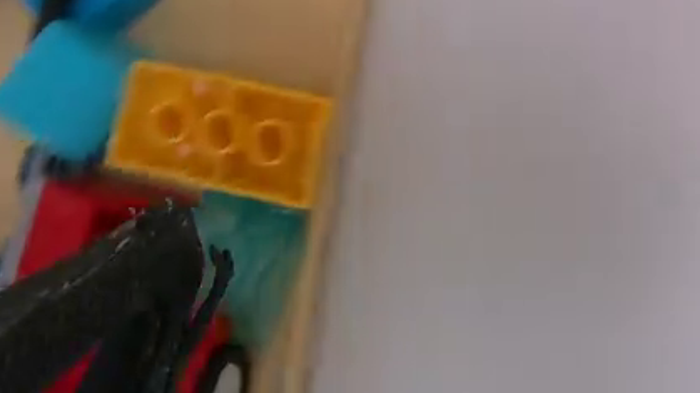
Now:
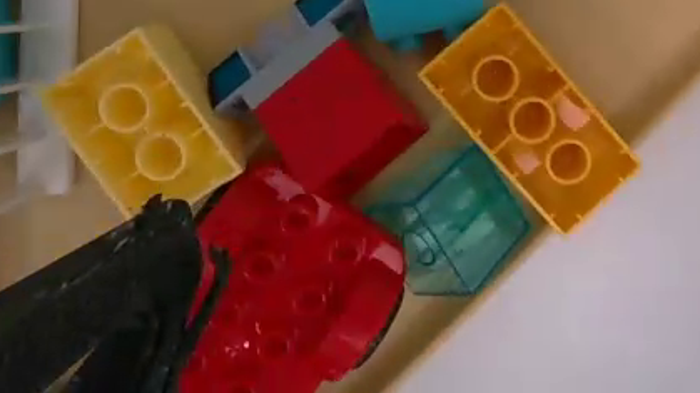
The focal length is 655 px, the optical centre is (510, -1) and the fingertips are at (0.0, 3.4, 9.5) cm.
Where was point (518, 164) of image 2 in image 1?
[234, 173]
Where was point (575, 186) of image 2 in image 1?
[290, 156]
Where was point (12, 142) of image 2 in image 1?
out of view
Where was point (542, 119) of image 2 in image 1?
[228, 125]
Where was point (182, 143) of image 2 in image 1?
out of view
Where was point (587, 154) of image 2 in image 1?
[282, 125]
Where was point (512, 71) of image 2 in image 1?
[180, 106]
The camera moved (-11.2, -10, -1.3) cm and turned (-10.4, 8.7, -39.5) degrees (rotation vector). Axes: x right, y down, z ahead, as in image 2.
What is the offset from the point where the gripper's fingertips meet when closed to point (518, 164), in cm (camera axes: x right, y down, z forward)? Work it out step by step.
Match in image 1: (234, 173)
Lens distortion: small
With the camera's turn undone = (234, 173) rotated by (10.4, -8.7, 39.5) degrees = (104, -197)
Shift in x = 104 − 518 = -414 px
Pixels from centre = 104 − 510 = -406 px
Depth = (focal length × move right − pixels from centre × move ahead) ÷ shift = (655 × (-11.2) − (-406) × (-1.3)) ÷ (-414) = (-7336 − 527.8) ÷ (-414) = -7863.8 ÷ (-414) = 19.0 cm
Right of the camera = (x − centre x) × depth ÷ focal length = (518 − 510) × 19.0 ÷ 655 = 0.2 cm
Down from the camera = (y − centre y) × depth ÷ focal length = (164 − (-1)) × 19.0 ÷ 655 = 4.8 cm
From the fingertips = (right, down, depth) − fingertips = (0.2, 4.8, 19.0) − (0.0, 3.4, 9.5) = (0.2, 1.4, 9.5) cm
Between the fingers? no
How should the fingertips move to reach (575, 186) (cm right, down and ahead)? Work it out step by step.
Match in image 1: (290, 156)
Lens distortion: small
With the camera's turn undone = (290, 156) rotated by (10.4, -8.7, 39.5) degrees = (167, -170)
Shift in x = 167 − 575 = -408 px
Pixels from centre = 167 − 510 = -343 px
Depth = (focal length × move right − pixels from centre × move ahead) ÷ shift = (655 × (-11.2) − (-343) × (-1.3)) ÷ (-408) = (-7336 − 445.9) ÷ (-408) = -7781.9 ÷ (-408) = 19.1 cm
Right of the camera = (x − centre x) × depth ÷ focal length = (575 − 510) × 19.1 ÷ 655 = 1.9 cm
Down from the camera = (y − centre y) × depth ÷ focal length = (186 − (-1)) × 19.1 ÷ 655 = 5.5 cm
From the fingertips = (right, down, depth) − fingertips = (1.9, 5.5, 19.1) − (0.0, 3.4, 9.5) = (1.9, 2.1, 9.6) cm
Between the fingers? no
